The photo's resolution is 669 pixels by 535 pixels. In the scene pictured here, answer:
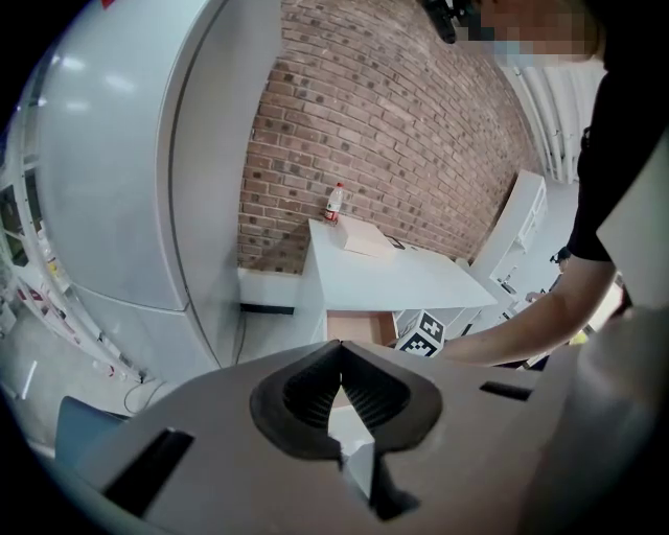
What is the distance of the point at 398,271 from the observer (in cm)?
65.7

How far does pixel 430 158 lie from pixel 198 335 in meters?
1.36

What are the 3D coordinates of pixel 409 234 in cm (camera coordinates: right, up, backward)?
(52.2, 21.9, -107.7)

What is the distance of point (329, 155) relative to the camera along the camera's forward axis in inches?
26.64

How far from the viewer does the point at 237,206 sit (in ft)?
2.03

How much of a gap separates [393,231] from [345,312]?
699 mm

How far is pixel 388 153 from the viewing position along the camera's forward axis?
725 mm

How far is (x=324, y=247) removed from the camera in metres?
0.60

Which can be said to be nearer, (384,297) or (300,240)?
(384,297)

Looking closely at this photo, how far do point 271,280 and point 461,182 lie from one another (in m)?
1.53

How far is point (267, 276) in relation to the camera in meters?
0.94

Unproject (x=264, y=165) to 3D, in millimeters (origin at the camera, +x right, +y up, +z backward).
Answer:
(-339, 465, -630)

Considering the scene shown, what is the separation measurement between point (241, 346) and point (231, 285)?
41.9 centimetres

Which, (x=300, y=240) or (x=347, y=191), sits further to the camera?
(x=300, y=240)

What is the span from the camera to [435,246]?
3.990 ft

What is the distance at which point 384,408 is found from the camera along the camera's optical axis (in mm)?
60

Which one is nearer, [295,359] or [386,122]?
[295,359]

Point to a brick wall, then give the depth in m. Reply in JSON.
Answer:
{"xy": [388, 124], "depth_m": 0.636}
